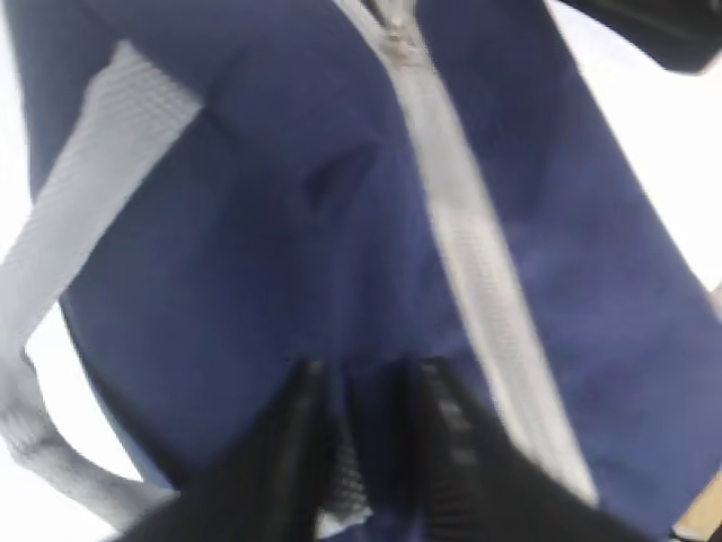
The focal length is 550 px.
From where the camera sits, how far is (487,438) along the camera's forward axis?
0.273ft

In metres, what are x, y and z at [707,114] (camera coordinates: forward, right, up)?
(0.439, 0.272, 0.108)

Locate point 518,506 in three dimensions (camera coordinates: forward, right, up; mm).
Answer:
(68, 19, -31)

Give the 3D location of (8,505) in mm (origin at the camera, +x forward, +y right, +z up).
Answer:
(267, -169, -121)

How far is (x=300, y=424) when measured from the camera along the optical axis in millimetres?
89

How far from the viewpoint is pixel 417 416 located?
0.091 meters

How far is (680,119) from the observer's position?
1.413ft

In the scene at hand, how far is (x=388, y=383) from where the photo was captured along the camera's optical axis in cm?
12.3

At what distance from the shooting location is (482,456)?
8.0cm

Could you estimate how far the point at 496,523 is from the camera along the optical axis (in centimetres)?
6.5

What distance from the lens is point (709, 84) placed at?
0.443 metres

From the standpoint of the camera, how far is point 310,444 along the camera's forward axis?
83 mm
